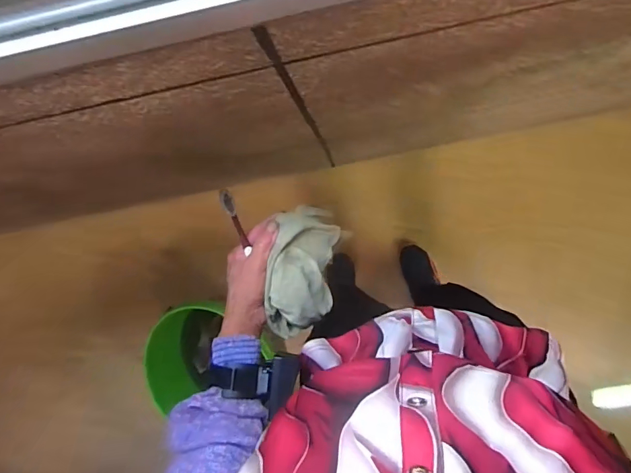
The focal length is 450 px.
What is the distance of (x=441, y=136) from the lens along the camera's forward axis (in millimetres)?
1002

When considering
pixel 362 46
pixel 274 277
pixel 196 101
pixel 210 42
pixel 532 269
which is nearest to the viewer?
pixel 210 42

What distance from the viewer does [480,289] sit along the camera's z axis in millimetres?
1354

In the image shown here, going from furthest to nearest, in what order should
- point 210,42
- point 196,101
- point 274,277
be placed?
1. point 274,277
2. point 196,101
3. point 210,42

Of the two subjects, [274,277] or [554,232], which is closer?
[274,277]

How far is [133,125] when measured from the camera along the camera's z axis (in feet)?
1.457

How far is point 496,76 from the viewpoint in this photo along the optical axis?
52.1 cm

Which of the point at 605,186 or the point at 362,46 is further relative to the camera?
the point at 605,186

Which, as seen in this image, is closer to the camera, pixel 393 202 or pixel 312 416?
pixel 312 416

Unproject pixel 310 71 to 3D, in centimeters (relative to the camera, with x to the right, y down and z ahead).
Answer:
(-0.4, -13.8, 38.0)

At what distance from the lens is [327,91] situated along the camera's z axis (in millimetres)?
449

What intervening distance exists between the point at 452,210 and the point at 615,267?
1.486 feet

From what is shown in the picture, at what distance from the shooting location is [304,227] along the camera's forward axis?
0.503m

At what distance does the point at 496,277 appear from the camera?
1332 millimetres

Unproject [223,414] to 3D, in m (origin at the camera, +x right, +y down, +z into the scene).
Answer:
(-0.091, 0.177, 0.450)

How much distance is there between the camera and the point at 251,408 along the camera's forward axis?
463 mm

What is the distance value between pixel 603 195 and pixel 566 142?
17.6 cm

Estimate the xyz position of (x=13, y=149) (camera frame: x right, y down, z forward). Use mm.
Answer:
(-296, -85, 445)

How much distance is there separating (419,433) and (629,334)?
4.117 ft

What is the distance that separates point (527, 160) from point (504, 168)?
0.200 ft

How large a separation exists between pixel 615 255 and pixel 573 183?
228mm

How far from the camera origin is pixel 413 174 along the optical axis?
135.8cm

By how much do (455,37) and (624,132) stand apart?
3.325ft
